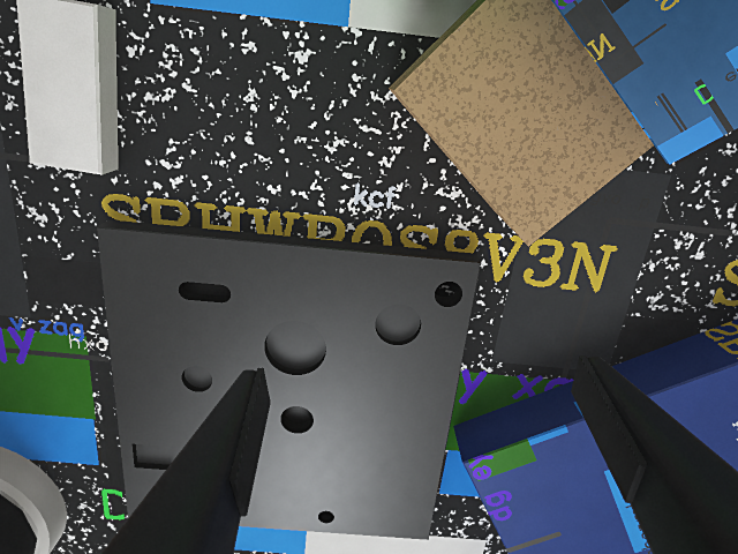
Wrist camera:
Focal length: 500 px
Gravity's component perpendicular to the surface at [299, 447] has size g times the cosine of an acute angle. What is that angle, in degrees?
0 degrees.
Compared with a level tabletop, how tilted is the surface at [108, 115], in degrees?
90 degrees.
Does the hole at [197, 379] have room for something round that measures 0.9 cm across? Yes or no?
Yes.
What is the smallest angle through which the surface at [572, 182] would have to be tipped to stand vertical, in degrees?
90 degrees.
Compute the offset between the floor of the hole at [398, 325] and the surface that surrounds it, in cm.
0.4 cm.
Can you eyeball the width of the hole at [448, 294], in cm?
1.3 cm.
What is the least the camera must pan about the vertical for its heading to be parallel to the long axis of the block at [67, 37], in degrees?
9 degrees.
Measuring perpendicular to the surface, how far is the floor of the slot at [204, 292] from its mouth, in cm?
0.7 cm.
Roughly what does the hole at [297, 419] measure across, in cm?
1.7 cm.
